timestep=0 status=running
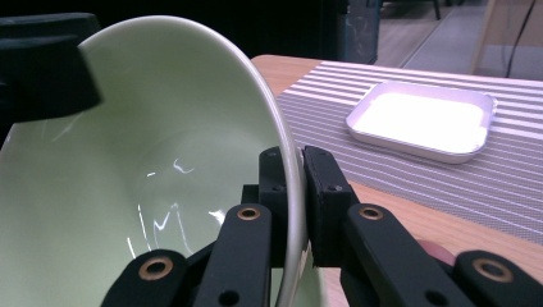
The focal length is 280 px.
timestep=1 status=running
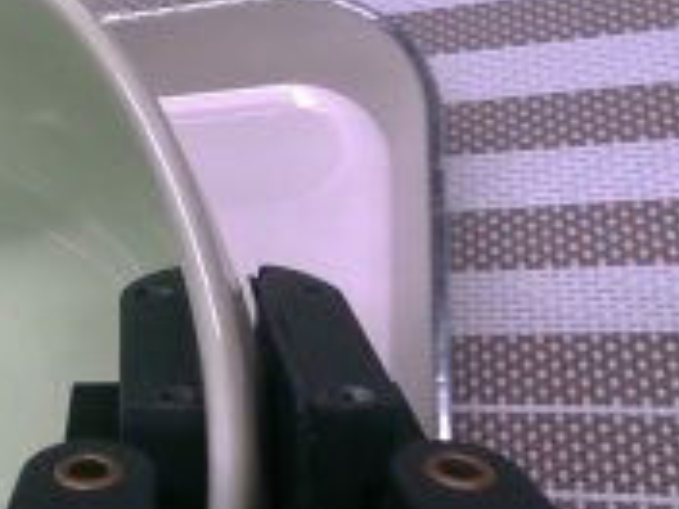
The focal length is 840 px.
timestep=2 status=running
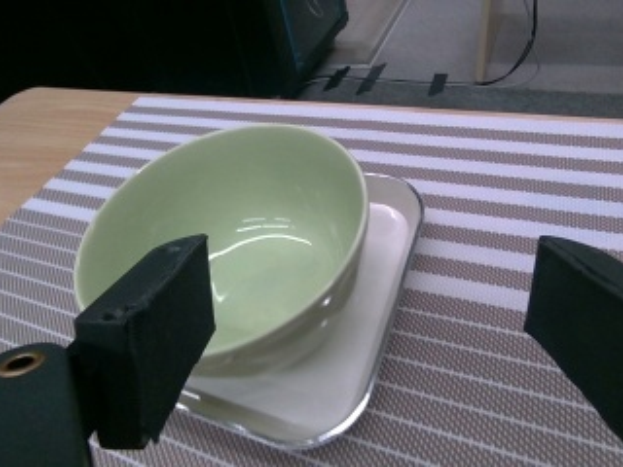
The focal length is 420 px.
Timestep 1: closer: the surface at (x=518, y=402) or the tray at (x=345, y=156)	the surface at (x=518, y=402)
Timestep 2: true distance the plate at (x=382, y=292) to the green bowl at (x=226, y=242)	10 cm
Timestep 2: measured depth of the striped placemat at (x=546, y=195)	23 cm
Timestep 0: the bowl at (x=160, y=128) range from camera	17 cm
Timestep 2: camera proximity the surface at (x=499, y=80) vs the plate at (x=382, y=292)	the plate at (x=382, y=292)
